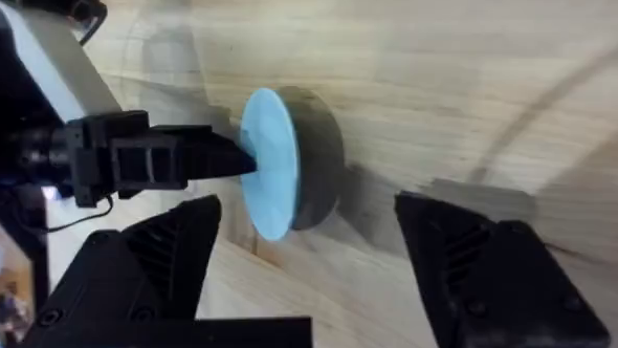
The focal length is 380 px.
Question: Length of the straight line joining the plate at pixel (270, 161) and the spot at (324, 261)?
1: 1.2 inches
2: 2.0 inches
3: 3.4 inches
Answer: 3

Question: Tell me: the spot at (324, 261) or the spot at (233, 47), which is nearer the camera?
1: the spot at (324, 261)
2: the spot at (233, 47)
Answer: 1

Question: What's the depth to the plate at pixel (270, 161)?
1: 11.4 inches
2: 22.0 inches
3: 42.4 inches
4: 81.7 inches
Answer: 1

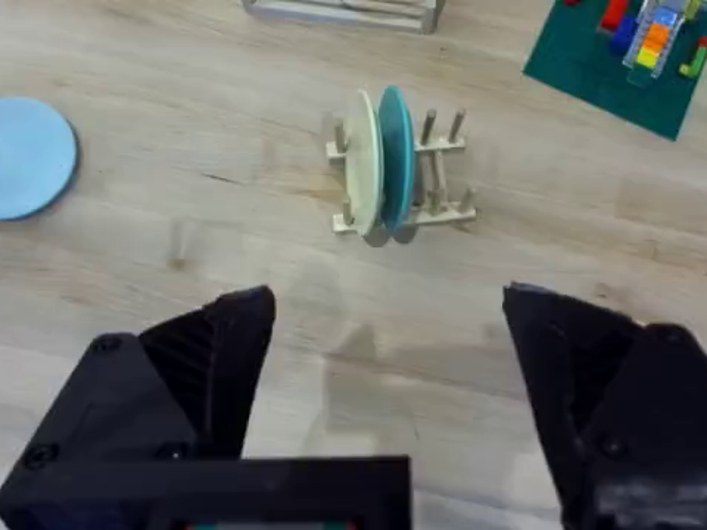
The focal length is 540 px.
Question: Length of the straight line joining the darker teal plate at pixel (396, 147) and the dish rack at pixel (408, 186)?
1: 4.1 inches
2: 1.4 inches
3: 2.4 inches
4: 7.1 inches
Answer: 2

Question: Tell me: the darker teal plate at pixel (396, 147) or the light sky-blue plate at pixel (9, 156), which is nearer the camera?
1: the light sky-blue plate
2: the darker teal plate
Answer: 2

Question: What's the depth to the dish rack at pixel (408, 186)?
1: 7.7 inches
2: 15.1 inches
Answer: 2

